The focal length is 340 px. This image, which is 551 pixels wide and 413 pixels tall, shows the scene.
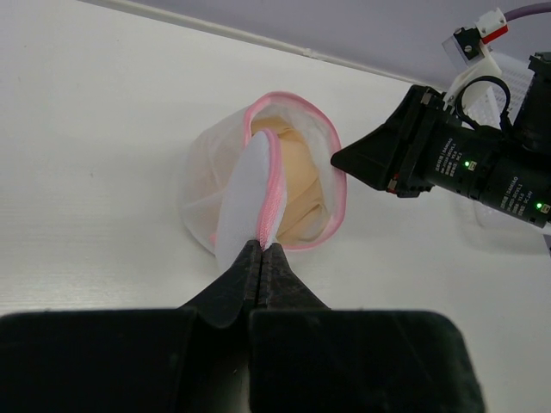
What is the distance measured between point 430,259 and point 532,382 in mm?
263

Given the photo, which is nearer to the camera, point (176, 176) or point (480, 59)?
point (480, 59)

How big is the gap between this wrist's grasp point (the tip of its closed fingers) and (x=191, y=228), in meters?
0.252

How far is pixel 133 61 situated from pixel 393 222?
43.1cm

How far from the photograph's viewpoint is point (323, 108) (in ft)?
1.755

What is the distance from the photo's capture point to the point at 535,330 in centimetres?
58.1

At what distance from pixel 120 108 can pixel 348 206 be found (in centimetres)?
32.8

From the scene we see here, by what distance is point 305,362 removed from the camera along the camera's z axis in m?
0.031

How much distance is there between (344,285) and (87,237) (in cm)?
31.5

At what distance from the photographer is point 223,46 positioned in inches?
19.39

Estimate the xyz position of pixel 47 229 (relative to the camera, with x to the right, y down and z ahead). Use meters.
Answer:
(-0.230, 0.018, 0.333)

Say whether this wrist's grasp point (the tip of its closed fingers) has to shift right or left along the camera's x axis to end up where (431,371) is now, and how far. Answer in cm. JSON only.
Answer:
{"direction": "right", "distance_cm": 2.0}

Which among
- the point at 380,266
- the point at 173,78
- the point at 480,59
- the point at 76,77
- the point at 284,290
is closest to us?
the point at 284,290

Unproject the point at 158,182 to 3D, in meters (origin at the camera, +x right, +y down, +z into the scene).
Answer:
(-0.139, -0.033, 0.393)

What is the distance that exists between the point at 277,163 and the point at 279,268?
0.071 m

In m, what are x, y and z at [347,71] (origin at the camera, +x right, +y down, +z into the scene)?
(0.121, -0.244, 0.585)

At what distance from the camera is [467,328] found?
1.707ft

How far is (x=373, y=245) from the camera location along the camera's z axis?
1.620 ft

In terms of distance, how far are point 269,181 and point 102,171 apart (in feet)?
0.948

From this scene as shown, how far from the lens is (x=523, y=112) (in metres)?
0.234

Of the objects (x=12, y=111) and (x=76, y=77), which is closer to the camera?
(x=12, y=111)

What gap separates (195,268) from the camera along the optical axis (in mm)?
380

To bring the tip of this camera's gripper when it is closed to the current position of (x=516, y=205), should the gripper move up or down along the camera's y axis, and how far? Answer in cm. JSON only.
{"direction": "up", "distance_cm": 2.1}

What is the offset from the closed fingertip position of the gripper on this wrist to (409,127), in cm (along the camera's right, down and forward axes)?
(12.0, -8.9, 14.2)

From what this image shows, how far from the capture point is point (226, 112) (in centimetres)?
46.1

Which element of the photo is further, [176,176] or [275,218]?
[176,176]

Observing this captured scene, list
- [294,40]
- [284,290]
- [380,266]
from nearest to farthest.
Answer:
[284,290] → [380,266] → [294,40]
